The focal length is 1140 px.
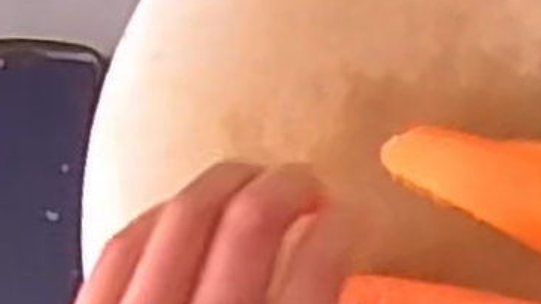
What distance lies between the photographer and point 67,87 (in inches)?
22.37

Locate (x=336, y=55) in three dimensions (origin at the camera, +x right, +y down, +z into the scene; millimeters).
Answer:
(30, -44, 524)

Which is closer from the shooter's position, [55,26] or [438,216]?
[438,216]

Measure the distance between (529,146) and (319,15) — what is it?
0.12 metres

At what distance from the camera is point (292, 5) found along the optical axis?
20.89 inches

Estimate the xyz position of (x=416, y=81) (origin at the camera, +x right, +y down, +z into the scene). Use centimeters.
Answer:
(6.6, -3.2, 51.0)

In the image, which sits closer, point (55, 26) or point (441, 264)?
point (441, 264)

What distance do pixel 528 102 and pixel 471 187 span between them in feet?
0.15

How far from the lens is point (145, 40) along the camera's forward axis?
545 millimetres

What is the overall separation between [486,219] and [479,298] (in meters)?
0.04

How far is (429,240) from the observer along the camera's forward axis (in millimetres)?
498

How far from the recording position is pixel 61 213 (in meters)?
0.56

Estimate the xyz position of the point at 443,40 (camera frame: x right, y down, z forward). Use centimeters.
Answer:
(7.8, -5.0, 51.2)

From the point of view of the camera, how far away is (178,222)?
0.33m

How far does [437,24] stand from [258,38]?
0.08m

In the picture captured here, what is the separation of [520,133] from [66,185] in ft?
0.72

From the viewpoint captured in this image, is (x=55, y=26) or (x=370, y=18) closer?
(x=370, y=18)

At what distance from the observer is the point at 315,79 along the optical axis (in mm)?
525

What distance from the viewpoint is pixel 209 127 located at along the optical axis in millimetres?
532

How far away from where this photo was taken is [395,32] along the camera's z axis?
0.52 metres

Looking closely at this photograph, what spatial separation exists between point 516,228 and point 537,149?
36 mm
